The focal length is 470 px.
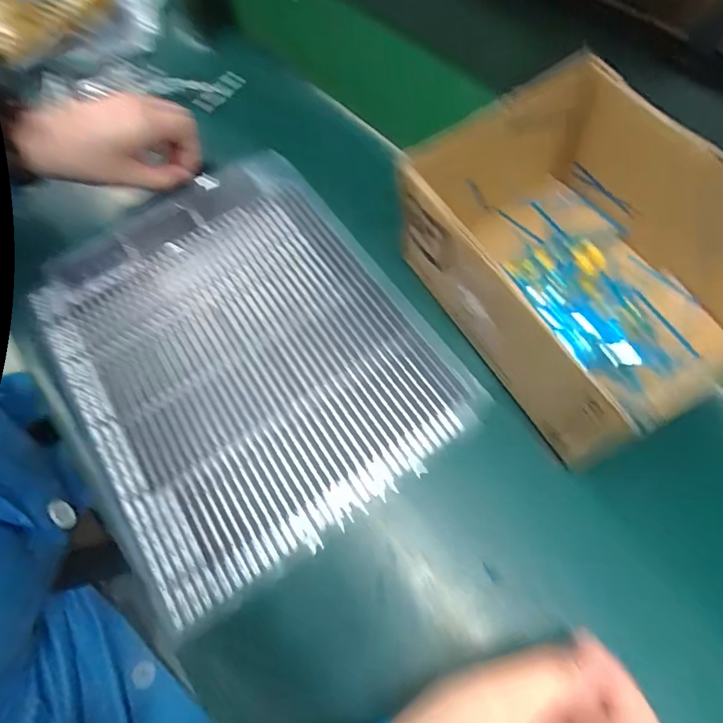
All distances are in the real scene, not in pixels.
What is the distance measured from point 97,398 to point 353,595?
0.750 ft

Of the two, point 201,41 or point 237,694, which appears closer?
point 237,694

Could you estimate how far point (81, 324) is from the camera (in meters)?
0.37

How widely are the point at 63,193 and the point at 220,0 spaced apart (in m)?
0.35

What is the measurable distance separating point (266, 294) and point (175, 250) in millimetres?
93

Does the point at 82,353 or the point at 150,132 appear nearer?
the point at 82,353

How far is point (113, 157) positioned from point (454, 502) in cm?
37.9

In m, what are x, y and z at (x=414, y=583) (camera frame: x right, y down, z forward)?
(0.033, 0.138, 0.292)

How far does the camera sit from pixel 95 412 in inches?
13.36

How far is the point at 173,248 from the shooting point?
398mm

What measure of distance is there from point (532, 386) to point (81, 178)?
38.8 centimetres

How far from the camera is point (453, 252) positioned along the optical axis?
28.2 centimetres

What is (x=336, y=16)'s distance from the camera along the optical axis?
0.57 metres

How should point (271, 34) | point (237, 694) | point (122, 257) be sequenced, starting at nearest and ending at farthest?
point (237, 694), point (122, 257), point (271, 34)

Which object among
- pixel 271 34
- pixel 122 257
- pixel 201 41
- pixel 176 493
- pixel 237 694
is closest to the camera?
pixel 237 694

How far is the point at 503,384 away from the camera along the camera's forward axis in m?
0.32

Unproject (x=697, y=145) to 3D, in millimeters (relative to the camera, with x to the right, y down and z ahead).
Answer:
(190, -122, 265)

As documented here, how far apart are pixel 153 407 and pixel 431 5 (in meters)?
0.83

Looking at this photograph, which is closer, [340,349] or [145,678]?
[340,349]

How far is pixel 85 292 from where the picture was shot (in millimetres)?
385

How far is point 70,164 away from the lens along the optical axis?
37.6 cm

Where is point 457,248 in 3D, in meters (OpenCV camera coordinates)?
(0.056, -0.066, 0.273)

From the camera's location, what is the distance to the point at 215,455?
31.4 centimetres
